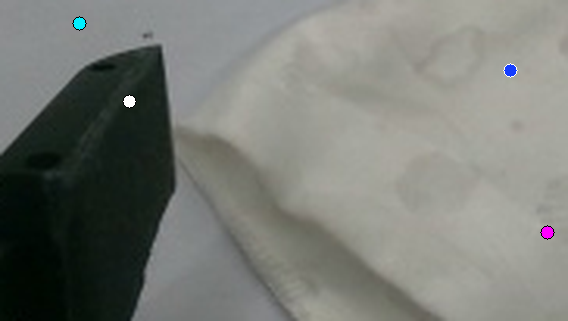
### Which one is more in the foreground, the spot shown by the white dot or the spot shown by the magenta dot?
spot shown by the white dot

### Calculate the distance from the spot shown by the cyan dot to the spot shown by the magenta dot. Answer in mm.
123

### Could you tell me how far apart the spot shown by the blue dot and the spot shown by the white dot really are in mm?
113

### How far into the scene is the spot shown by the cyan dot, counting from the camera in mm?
168

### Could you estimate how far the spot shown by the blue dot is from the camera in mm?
172

